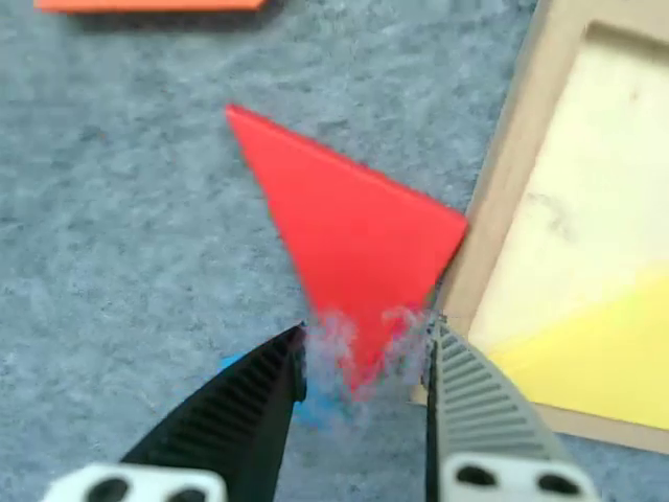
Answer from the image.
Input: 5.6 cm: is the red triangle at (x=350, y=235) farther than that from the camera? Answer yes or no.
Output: Yes.
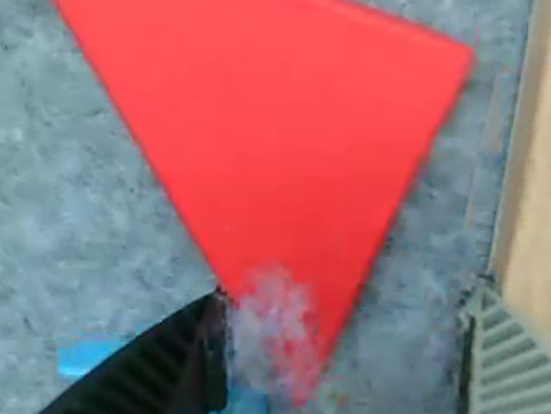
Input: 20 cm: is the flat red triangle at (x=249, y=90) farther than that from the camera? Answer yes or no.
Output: No.
